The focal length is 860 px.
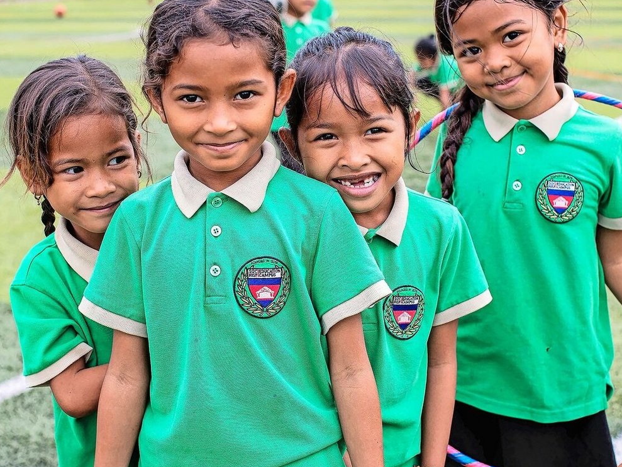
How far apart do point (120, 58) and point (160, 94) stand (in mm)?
13972

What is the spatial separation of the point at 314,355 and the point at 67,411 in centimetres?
60

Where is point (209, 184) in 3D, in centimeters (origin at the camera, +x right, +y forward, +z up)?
(-21, 179, 10)

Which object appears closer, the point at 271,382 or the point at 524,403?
the point at 271,382

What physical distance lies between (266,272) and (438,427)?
0.64m

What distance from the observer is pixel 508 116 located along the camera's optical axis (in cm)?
243

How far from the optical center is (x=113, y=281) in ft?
5.73

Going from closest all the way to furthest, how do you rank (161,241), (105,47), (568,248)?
(161,241) < (568,248) < (105,47)

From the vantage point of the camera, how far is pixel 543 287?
7.87ft

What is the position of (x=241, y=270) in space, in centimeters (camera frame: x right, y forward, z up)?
(-14, 170, -7)

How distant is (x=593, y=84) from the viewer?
1154cm

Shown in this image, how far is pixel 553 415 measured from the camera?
8.00 feet

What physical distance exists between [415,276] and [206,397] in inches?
21.9

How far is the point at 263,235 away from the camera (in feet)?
5.63

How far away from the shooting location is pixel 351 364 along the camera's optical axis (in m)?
1.77

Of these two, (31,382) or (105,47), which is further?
(105,47)

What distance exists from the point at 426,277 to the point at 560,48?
958mm

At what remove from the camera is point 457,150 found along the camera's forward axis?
250 centimetres

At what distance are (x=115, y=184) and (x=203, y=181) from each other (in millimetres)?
350

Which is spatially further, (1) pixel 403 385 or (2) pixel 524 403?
(2) pixel 524 403

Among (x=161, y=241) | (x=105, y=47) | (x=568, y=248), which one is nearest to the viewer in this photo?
(x=161, y=241)

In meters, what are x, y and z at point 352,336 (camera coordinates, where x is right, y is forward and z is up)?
(0.08, 1.77, -0.21)

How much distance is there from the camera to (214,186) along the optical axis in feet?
5.86
